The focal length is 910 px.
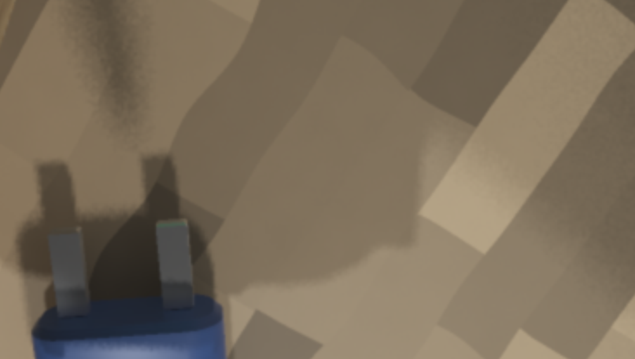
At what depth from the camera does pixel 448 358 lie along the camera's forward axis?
20.7cm

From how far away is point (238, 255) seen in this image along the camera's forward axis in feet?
0.64

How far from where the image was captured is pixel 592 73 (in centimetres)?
19.7

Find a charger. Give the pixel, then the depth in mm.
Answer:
(129, 345), 177 mm

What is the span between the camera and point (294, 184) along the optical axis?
0.638 feet

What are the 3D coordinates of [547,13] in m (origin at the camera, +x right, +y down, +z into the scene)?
(0.046, -0.033, 0.193)

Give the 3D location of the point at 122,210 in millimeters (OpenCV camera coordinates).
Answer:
(-42, 7, 191)

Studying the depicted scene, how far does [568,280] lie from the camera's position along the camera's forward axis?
20.6cm

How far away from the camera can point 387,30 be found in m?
0.19

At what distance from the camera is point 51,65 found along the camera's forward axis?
0.602 feet

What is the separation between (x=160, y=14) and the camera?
18.4cm
